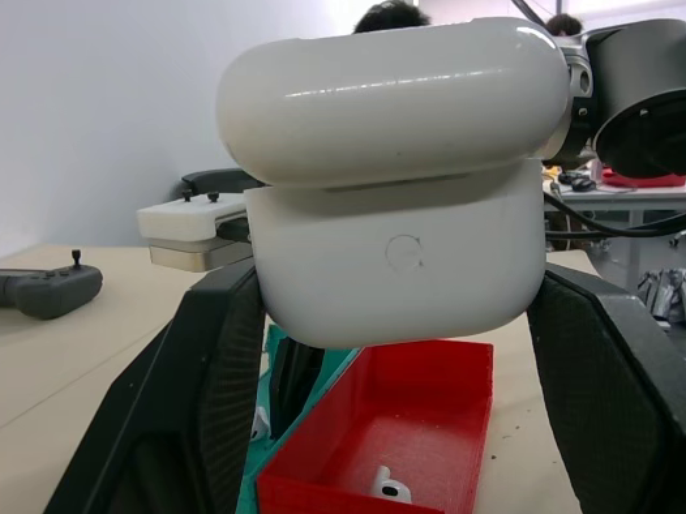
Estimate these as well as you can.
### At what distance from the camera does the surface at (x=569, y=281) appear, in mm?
Roughly 84 mm.

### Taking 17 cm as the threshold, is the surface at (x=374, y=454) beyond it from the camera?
Yep

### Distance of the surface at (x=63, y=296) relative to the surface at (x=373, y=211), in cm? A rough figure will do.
57 cm

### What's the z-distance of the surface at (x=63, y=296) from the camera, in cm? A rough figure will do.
56 cm from the camera.

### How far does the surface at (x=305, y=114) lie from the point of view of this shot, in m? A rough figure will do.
It's about 0.07 m away.

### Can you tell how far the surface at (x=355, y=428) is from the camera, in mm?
310 mm, roughly.

